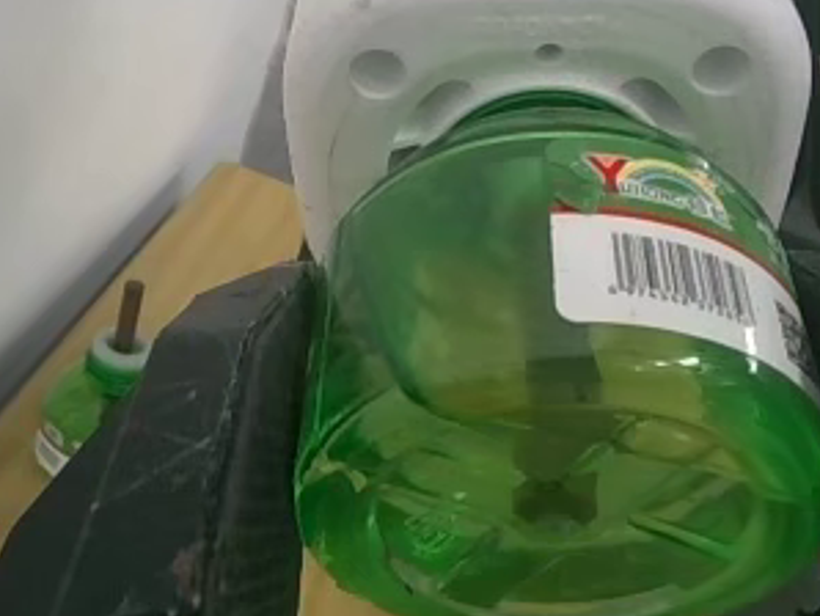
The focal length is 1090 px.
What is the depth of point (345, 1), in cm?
9.8
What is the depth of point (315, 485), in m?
0.077
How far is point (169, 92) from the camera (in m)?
0.498
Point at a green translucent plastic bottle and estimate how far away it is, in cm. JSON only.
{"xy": [565, 441], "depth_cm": 7.3}
